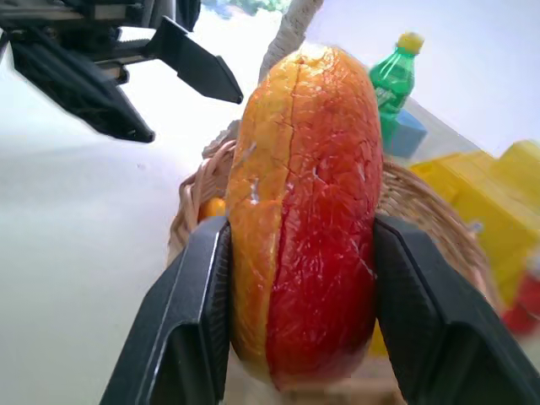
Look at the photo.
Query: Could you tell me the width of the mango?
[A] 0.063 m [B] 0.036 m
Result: B
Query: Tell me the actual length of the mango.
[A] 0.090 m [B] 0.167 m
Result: A
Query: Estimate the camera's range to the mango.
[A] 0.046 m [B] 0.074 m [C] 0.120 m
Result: B
